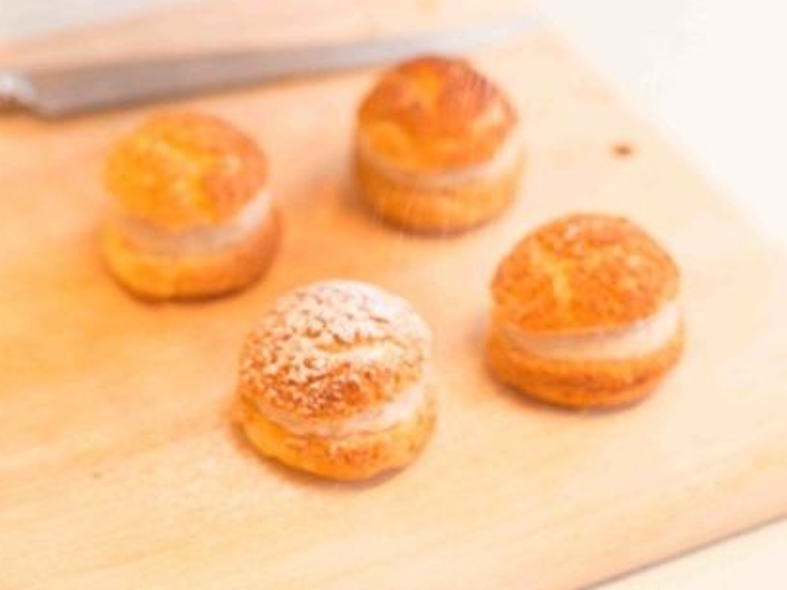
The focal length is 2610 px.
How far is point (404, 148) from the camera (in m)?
0.821
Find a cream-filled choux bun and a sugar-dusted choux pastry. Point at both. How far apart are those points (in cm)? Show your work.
Cream-filled choux bun: at (337, 382), depth ≈ 72.1 cm
Sugar-dusted choux pastry: at (586, 313), depth ≈ 74.1 cm
Gap in the image plane ≈ 7.3 cm
Depth gap = 74.1 - 72.1 = 2.0 cm
Straight-line distance = sqrt(gap in the image plane^2 + depth gap^2) = sqrt(7.3^2 + 2.0^2) = 7.6 cm
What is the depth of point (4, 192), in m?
0.850
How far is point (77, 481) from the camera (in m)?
0.729
